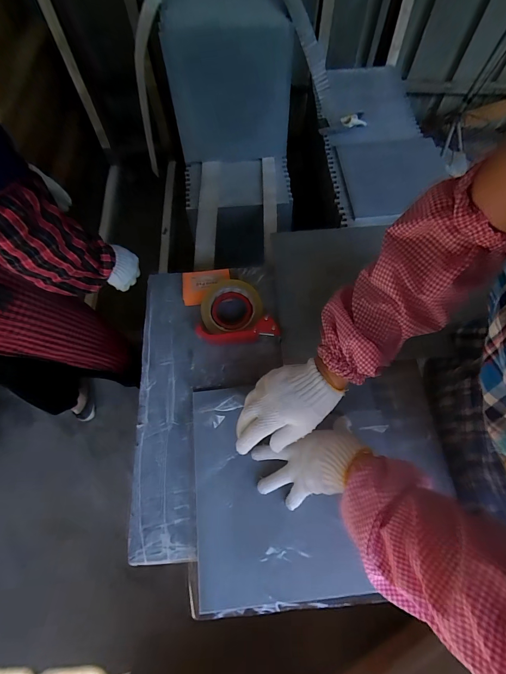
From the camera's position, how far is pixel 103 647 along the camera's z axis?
36.61 inches

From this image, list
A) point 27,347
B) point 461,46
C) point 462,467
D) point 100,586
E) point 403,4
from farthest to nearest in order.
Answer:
point 461,46 → point 403,4 → point 100,586 → point 27,347 → point 462,467

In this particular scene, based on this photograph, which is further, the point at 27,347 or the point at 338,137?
the point at 338,137

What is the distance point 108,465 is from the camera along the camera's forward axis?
1.169 meters

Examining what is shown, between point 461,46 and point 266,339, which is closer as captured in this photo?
point 266,339

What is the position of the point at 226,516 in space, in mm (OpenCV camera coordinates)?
(-39, 268, 474)

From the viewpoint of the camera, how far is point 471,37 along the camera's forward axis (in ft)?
4.935

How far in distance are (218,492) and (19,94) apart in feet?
5.338

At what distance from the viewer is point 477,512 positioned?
0.476 m

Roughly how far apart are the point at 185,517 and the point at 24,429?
0.978m

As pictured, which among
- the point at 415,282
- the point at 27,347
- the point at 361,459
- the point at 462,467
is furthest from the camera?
the point at 27,347

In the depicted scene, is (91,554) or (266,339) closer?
(266,339)

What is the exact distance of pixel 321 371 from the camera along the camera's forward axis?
0.397 meters

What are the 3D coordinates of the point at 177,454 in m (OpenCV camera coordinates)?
(-0.124, 0.193, 0.522)

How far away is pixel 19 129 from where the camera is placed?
1.327 meters

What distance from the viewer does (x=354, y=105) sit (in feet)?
3.461

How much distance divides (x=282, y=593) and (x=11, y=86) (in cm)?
179.0

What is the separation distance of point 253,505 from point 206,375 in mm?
226

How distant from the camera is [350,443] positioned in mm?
416

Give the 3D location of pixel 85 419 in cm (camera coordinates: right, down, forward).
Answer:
(-62.2, 30.7, 118.5)

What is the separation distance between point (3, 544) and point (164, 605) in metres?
0.543

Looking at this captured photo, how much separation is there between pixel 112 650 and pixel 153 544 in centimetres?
79.9

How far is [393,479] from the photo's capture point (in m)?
0.335
